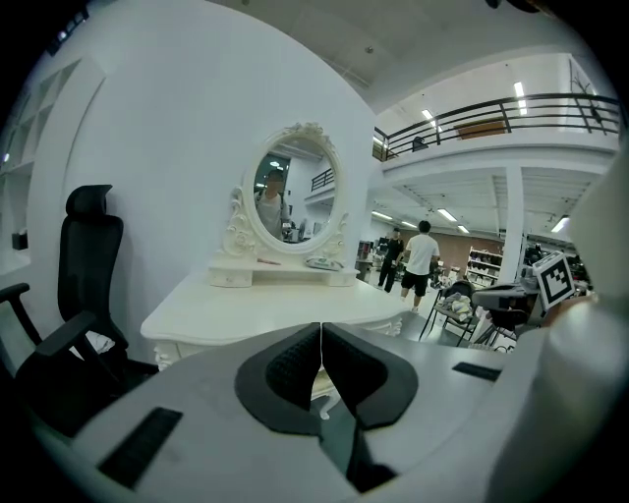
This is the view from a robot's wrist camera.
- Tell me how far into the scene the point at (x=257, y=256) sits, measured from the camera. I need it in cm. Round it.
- 66 centimetres
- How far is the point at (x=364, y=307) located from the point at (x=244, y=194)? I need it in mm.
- 704 millimetres
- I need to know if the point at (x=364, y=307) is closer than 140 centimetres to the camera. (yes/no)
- yes
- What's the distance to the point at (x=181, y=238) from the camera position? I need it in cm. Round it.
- 51 centimetres
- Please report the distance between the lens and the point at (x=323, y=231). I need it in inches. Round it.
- 32 inches
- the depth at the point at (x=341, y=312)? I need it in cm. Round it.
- 51 centimetres
